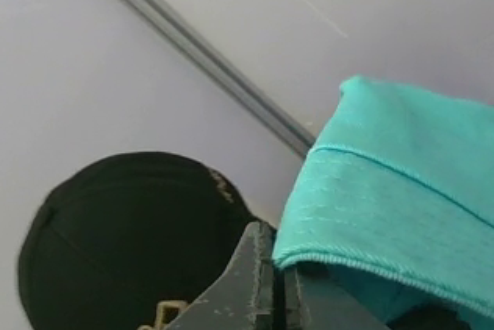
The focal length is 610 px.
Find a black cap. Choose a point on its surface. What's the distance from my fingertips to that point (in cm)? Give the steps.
Where the fingertips would meet: at (280, 241), depth ≈ 14.9 cm
Black cap: at (141, 232), depth ≈ 38.5 cm
Forward = object depth - fingertip depth = 38.5 - 14.9 = 23.6 cm
Right of the fingertips ≈ -9.0 cm
Down from the fingertips ≈ 2.5 cm
Total distance = √(forward² + right² + down²) = √(23.6² + (-9.0)² + 2.5²) = 25.4 cm
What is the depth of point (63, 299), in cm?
37.1
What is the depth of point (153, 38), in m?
0.84
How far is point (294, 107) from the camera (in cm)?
93.9
